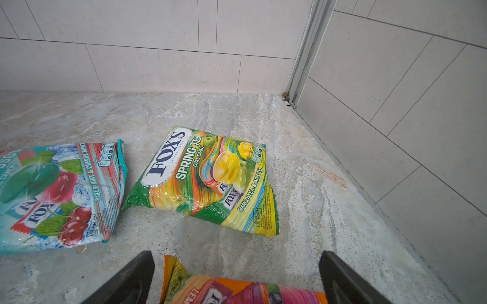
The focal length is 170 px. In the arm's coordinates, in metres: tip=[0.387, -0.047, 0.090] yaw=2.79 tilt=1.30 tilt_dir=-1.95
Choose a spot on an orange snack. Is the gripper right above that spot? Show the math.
Orange snack: pixel (237, 289)
Spot straight below the gripper: (225, 290)
Offset right in the picture ≈ 0.009 m
Offset up in the picture ≈ 0.000 m
Picture right, in the arm's axes = (cos(yaw), sin(yaw)) = (cos(2.79), sin(2.79)) = (-0.939, 0.344)
Picture up, in the arm's axes = (-sin(yaw), cos(yaw)) = (-0.344, -0.939)
Move = offset right * picture right + offset up * picture up = 0.009 * (-0.939, 0.344) + 0.000 * (-0.344, -0.939) = (-0.008, 0.003) m
Goal = tip + move = (0.387, -0.047) + (-0.008, 0.003) = (0.379, -0.044) m
Length of the move = sqrt((-0.008)^2 + 0.003^2) = 0.009 m
Lined up (within 0.02 m)? 0.009 < 0.02, so yes
